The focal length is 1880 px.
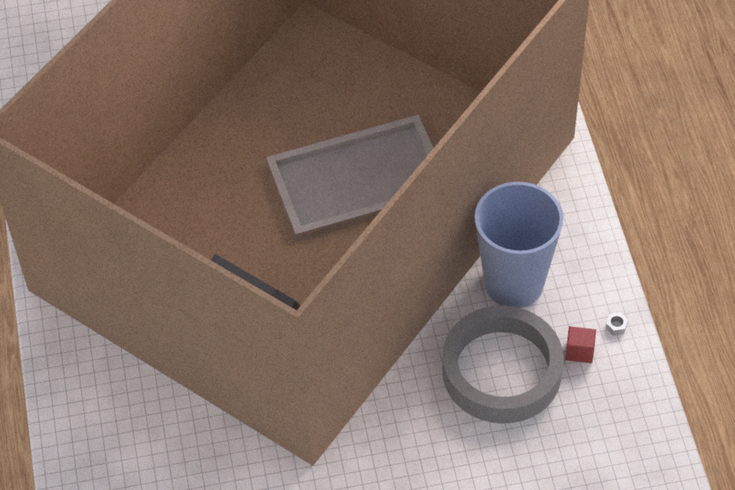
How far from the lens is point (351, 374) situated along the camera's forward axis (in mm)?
1474

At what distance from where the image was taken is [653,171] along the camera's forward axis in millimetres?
2498

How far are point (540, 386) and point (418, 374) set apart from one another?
105 millimetres

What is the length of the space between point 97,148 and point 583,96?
1.128 metres

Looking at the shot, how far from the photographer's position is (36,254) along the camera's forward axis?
153.3 centimetres

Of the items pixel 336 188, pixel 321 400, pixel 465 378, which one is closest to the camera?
pixel 321 400

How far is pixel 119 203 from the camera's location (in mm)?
1651

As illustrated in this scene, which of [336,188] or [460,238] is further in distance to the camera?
[336,188]

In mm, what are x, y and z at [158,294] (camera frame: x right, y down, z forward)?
(-160, 38, 1440)

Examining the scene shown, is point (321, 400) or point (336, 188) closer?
point (321, 400)

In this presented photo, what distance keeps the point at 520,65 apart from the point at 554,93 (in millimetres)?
114

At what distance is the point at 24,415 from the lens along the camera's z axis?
2308 millimetres

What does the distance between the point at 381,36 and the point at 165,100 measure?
22.6 centimetres

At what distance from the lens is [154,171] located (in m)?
1.670

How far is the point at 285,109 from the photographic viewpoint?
170.6 cm

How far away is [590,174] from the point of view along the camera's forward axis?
5.444ft

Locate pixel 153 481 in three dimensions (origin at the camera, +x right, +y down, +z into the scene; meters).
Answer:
(-0.170, 0.189, 1.497)
